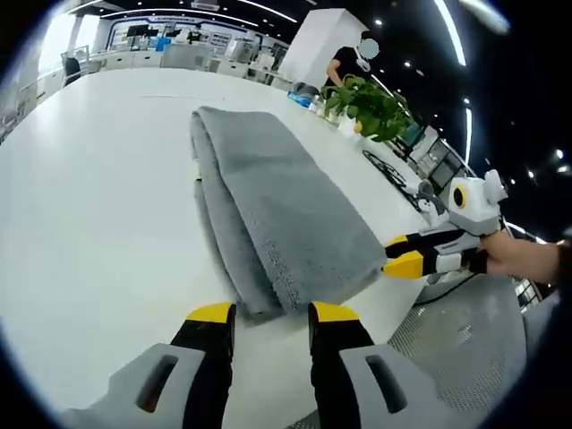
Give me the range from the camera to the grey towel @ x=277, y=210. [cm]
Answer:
18.1 centimeters
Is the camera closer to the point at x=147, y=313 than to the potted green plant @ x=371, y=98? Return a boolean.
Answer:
true
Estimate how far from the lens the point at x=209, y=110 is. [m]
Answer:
0.278 meters
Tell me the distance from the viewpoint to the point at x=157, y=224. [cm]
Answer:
13.4 centimeters
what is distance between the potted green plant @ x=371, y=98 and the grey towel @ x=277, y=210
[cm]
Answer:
66.1 centimeters
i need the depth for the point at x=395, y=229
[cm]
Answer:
33.5 centimeters
